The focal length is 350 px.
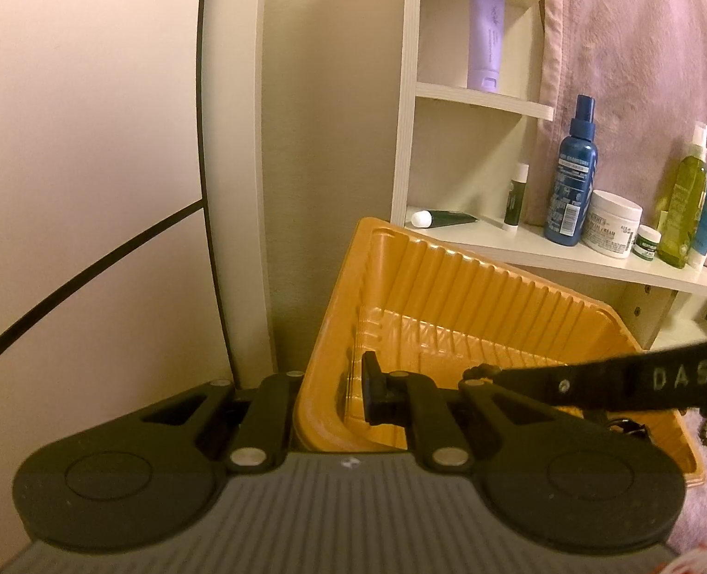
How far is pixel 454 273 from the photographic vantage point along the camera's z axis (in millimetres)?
267

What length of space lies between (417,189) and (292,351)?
1.016 feet

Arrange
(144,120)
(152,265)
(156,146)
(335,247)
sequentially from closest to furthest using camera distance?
(144,120)
(156,146)
(152,265)
(335,247)

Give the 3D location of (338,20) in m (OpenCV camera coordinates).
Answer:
(-0.015, -0.278, 0.282)

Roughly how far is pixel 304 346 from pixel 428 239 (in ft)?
1.038

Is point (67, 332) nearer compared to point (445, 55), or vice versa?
point (67, 332)

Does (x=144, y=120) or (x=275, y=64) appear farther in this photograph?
(x=275, y=64)

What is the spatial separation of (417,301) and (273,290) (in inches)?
9.93

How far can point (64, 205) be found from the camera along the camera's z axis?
0.171m

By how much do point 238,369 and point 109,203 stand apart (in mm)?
333

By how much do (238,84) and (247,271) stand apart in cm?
21.8

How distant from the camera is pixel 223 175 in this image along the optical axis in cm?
34.6

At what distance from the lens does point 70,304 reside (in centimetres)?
19.0

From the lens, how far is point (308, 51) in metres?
0.302

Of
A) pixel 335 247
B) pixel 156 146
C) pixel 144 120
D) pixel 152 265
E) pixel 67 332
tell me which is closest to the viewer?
pixel 67 332

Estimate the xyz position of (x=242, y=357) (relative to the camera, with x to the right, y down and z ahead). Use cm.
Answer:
(-16.0, 10.2, 47.5)

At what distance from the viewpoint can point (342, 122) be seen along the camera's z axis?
13.53 inches

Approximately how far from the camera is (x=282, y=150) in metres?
0.365

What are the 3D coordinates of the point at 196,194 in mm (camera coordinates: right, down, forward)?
(-169, -99, 335)

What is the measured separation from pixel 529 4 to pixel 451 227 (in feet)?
0.864

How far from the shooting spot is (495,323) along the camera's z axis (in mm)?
279

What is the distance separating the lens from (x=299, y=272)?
1.478ft
